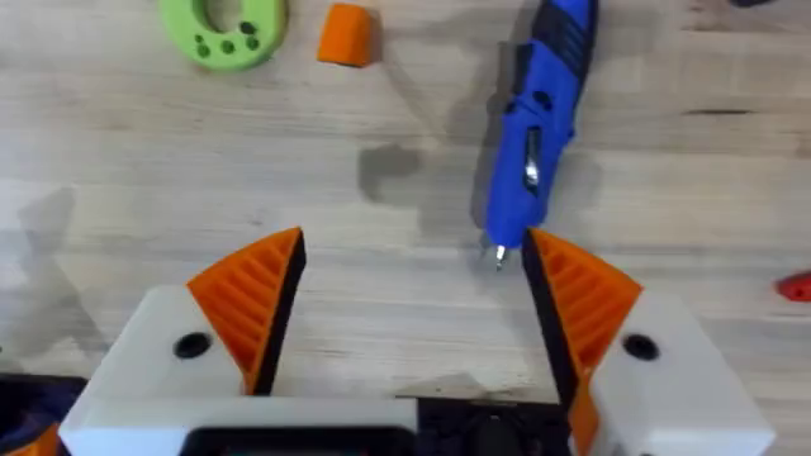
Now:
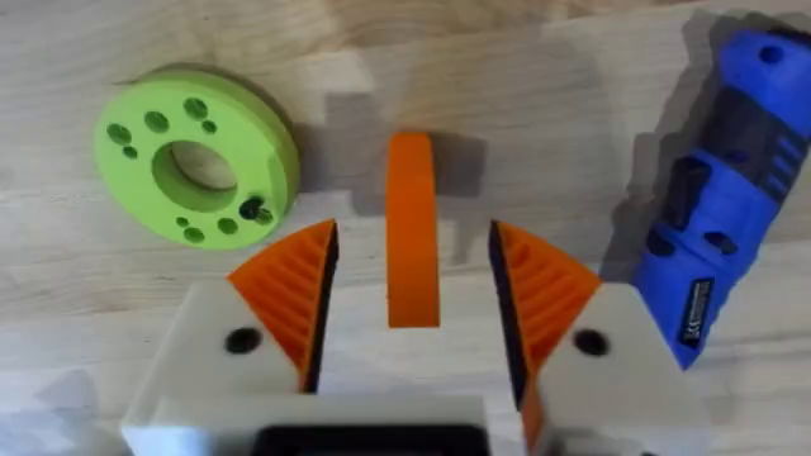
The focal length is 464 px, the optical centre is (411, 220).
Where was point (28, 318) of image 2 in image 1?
[51, 125]
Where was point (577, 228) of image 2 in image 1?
[463, 112]
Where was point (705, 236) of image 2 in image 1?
[533, 95]
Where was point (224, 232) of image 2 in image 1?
[224, 52]
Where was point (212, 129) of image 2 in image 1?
out of view
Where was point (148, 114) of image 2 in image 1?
out of view
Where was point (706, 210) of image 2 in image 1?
[533, 76]
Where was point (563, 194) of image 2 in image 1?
[454, 80]
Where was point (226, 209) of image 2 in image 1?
[229, 33]
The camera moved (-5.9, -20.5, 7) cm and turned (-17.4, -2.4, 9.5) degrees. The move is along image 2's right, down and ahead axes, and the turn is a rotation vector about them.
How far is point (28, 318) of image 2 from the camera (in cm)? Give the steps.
Match in image 1: (51, 125)
Lens distortion: small
Corrected for the turn = (51, 125) rotated by (17.4, 2.4, -9.5) degrees = (26, 37)
Disparity in y = 37 - 318 = -281 px
Pixels from centre = 37 - 220 = -183 px
Depth = (focal length · move down - pixels from centre · move ahead) / disparity = (464 · (-20.5) - (-183) · 7) / (-281) = (-9512 - (-1281)) / (-281) = -8231 / (-281) = 29.3 cm
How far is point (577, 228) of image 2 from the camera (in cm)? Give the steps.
Match in image 1: (463, 112)
Lens distortion: small
Corrected for the turn = (463, 112) rotated by (17.4, 2.4, -9.5) degrees = (457, -64)
Disparity in y = -64 - 228 = -292 px
Pixels from centre = -64 - 220 = -284 px
Depth = (focal length · move down - pixels from centre · move ahead) / disparity = (464 · (-20.5) - (-284) · 7) / (-292) = (-9512 - (-1988)) / (-292) = -7524 / (-292) = 25.8 cm
